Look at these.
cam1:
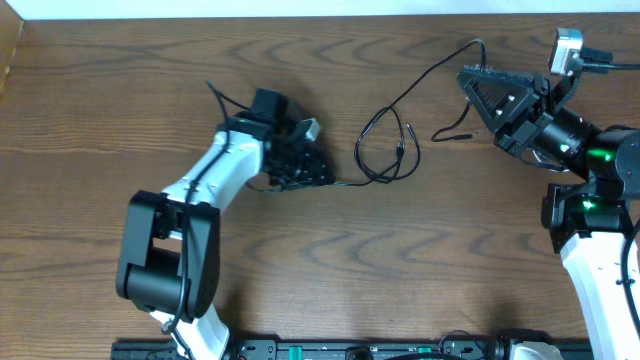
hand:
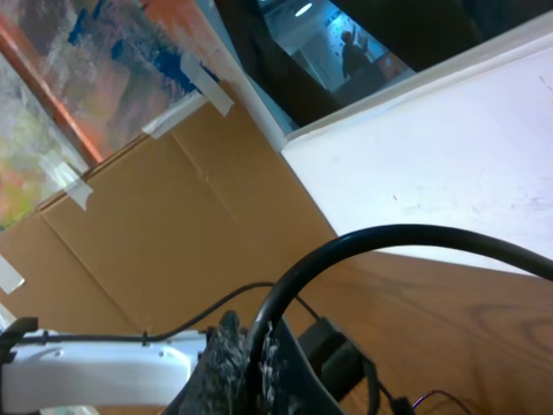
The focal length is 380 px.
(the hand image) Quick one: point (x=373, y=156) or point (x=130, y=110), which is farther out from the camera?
point (x=130, y=110)
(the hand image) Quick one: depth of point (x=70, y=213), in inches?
35.1
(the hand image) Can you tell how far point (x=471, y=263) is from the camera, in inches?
29.6
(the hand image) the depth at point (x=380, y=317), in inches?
30.5
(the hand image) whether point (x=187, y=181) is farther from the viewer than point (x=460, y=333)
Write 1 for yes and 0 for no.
1
